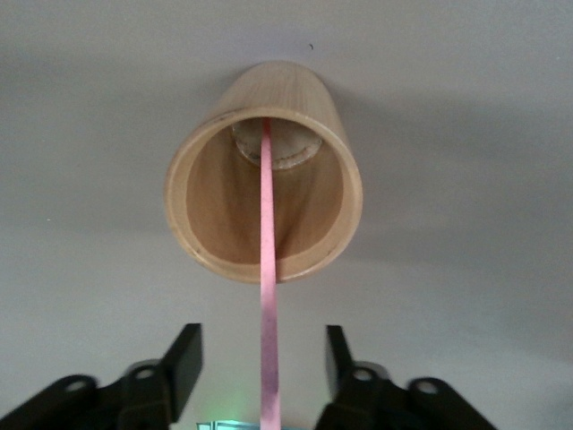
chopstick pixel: <267, 269>
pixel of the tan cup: <304, 202>
